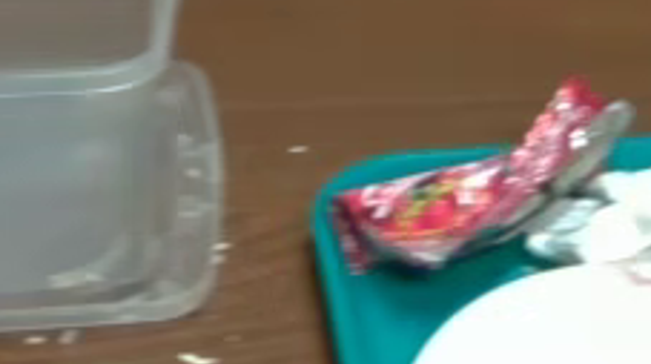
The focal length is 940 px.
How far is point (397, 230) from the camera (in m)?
0.361
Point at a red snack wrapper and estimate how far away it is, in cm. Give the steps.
Location: (420, 219)
Endpoints: (344, 254), (629, 112)
Apparent size = sqrt((629 - 344)**2 + (254 - 112)**2) = 318 px
Real size ~ 13.5 cm
Distance from the camera = focal length * real size / apparent size = 940 * 13.5 / 318 = 39.9 cm
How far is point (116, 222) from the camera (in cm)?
38.6
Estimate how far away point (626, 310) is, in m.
0.326
